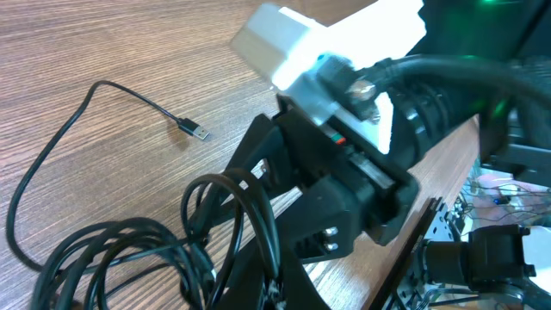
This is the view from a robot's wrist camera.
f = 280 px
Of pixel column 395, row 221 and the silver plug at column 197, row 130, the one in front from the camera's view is pixel column 395, row 221.
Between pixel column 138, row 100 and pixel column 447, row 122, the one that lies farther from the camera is pixel column 138, row 100.
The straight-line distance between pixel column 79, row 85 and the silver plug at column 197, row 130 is eleven centimetres.
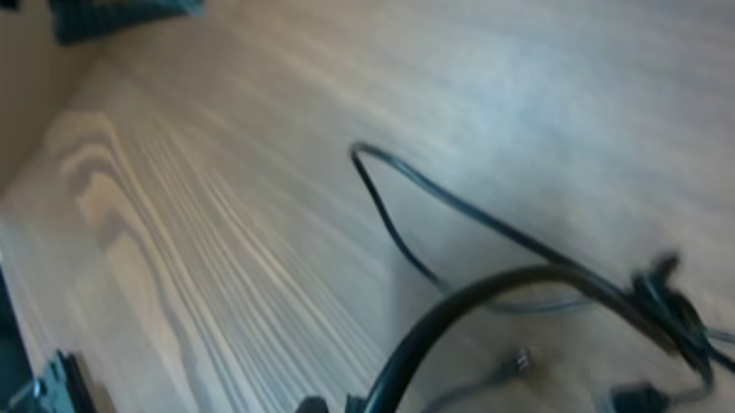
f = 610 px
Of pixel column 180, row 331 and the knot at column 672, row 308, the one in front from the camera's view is the knot at column 672, row 308.
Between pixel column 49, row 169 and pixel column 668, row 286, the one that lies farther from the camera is pixel column 49, row 169.
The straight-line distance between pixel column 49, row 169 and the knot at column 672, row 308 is seventy-six centimetres.
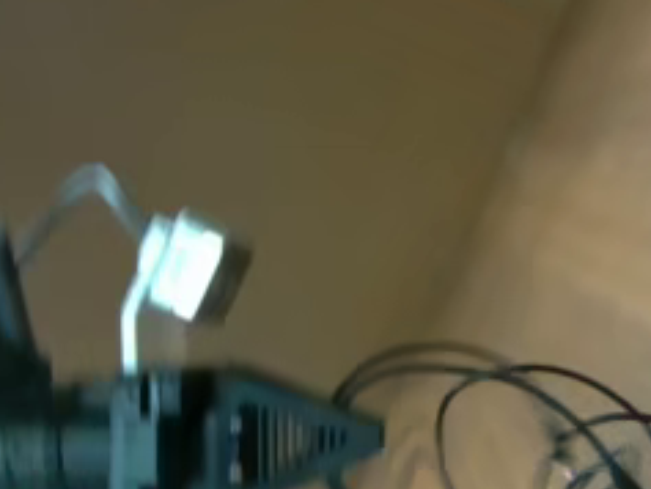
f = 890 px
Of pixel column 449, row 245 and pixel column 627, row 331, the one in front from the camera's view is pixel column 627, row 331.
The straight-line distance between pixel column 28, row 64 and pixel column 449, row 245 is forty-nine centimetres.
